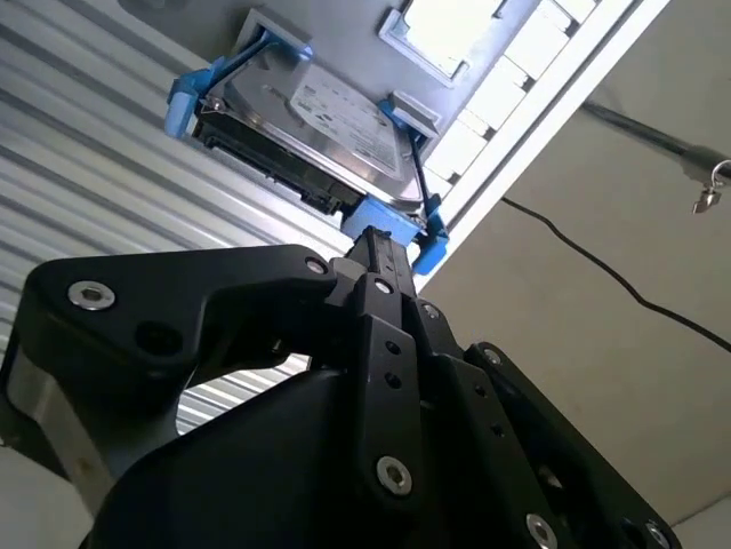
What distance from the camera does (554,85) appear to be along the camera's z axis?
0.304 meters

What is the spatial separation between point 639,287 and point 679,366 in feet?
1.396

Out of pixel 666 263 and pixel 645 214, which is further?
pixel 666 263

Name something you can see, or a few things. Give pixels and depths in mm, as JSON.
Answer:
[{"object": "disk", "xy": [331, 120], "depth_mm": 210}]

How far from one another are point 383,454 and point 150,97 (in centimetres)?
31.5

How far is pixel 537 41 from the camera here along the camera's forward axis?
0.945 feet

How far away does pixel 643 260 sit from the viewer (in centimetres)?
133.7

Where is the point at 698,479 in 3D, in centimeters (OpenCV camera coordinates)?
(146.3, 88.6, 196.9)

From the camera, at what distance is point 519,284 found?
1.378 meters

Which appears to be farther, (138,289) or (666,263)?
(666,263)

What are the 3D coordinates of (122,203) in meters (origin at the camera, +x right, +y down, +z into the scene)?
(-0.186, -0.057, 0.341)

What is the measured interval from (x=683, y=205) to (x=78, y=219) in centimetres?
143.0

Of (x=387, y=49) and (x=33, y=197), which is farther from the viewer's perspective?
(x=33, y=197)

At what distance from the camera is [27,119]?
306 mm

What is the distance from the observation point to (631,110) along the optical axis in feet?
3.656

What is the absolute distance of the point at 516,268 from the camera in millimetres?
1347

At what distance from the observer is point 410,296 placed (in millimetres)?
124

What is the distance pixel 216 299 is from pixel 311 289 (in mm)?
23
